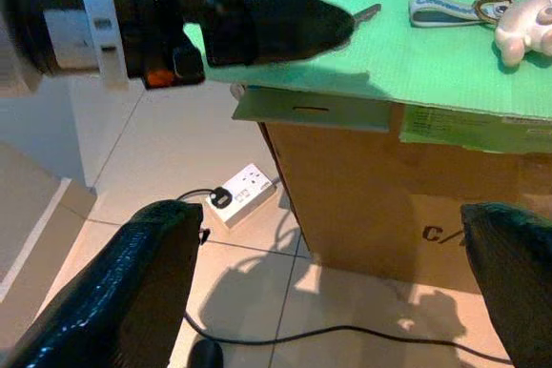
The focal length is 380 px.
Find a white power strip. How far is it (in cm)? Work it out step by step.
Location: (242, 189)
Edge pixels: (216, 215), (264, 175)
Apparent size = √((264 − 216)² + (215 − 175)²) = 62 px
Real size ≈ 13.4 cm
Depth = focal length × real size / apparent size = 380 × 13.4 / 62 = 82.1 cm
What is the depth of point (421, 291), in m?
0.704
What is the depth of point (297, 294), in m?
0.740
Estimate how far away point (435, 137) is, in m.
0.263
